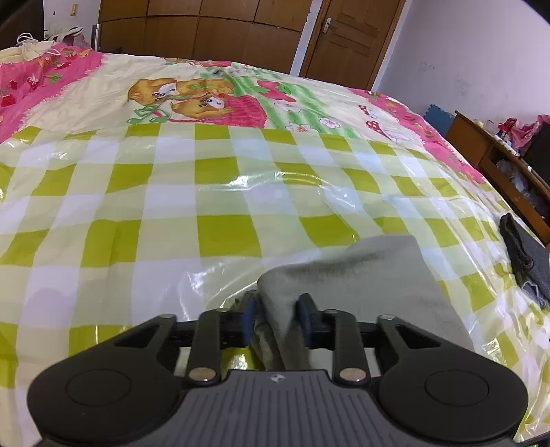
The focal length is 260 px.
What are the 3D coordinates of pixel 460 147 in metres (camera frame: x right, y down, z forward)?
(1.155, -0.581, 1.242)

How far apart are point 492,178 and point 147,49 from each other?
2.517 meters

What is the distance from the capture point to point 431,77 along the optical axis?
1776 millimetres

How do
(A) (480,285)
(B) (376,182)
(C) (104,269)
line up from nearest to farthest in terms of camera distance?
(C) (104,269) → (A) (480,285) → (B) (376,182)

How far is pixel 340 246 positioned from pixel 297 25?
215.7 centimetres

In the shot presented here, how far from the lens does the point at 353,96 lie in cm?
86.1

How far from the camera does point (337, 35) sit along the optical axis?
2000mm

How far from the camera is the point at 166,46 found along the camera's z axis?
1422mm

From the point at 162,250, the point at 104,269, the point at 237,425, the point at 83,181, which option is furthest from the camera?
the point at 83,181

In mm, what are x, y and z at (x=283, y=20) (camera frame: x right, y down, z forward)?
(43, -1740, 1487)

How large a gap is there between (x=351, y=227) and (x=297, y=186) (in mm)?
88

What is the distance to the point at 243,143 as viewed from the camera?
1.210ft

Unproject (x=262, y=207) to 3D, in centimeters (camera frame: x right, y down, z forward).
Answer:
(-1.7, -3.4, 27.9)

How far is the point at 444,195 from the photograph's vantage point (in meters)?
0.436

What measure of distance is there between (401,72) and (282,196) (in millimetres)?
2890

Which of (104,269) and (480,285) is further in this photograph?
(480,285)

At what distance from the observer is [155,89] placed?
1.610 feet

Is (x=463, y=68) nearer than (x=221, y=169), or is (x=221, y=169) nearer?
(x=221, y=169)

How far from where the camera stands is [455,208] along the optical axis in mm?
412

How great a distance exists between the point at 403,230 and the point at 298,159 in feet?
0.617

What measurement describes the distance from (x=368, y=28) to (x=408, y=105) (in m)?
1.005

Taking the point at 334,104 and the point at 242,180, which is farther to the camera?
the point at 334,104

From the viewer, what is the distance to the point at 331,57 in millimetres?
2200
